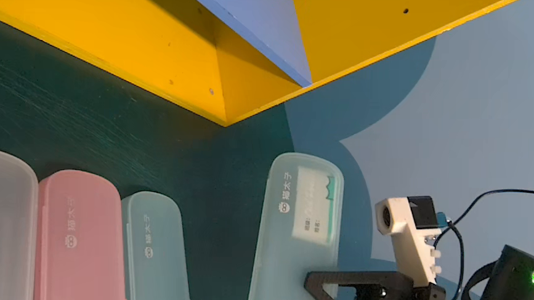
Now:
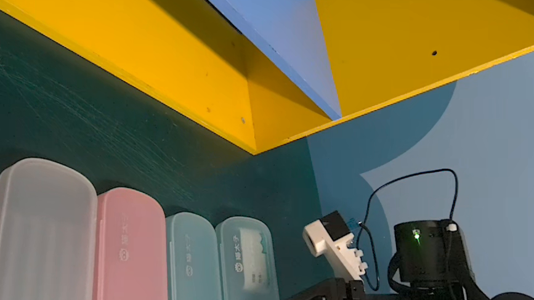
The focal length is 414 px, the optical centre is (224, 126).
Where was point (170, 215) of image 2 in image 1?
[127, 195]
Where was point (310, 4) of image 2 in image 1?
out of view
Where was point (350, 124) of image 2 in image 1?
[323, 89]
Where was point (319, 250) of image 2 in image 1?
moved
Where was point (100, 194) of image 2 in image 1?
[41, 179]
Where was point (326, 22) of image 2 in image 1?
out of view
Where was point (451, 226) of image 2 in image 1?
moved
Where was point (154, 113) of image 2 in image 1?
[108, 88]
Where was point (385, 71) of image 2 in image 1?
[356, 32]
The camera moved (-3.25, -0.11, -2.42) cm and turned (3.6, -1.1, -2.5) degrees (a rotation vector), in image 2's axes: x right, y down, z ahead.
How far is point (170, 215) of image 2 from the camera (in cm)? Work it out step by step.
Same point in image 1: (127, 195)
Lens distortion: small, but non-square pixels can throw off triangulation
Depth ≈ 42.8 cm
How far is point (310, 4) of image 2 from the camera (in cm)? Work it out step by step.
Same point in image 1: out of view, so can't triangulate
Depth ≈ 58.5 cm
